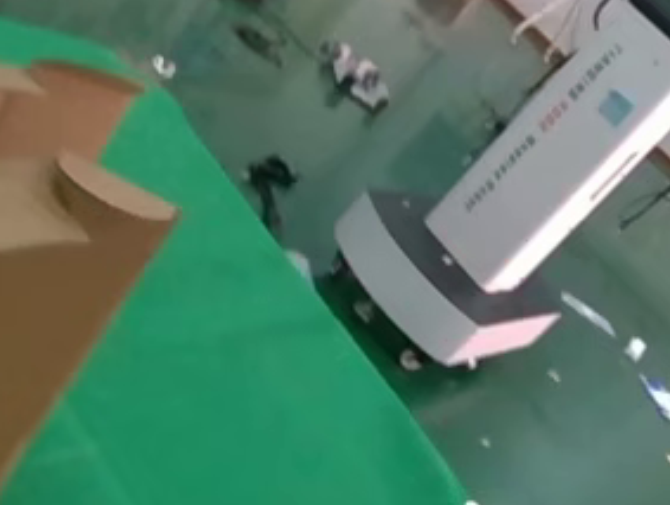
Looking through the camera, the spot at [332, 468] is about 73 cm away.
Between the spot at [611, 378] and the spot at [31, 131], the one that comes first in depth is the spot at [31, 131].
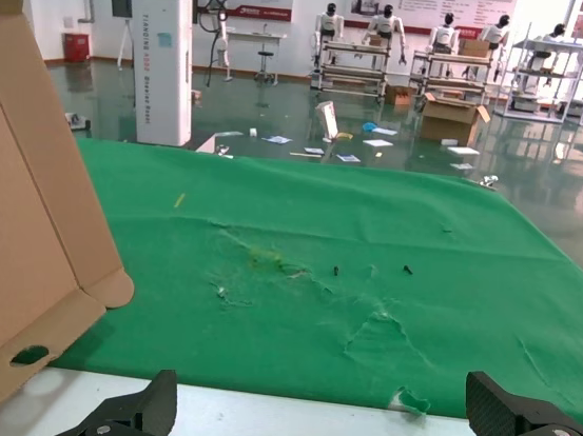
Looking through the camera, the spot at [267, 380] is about 33 cm away.
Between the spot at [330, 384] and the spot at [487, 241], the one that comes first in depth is the spot at [330, 384].
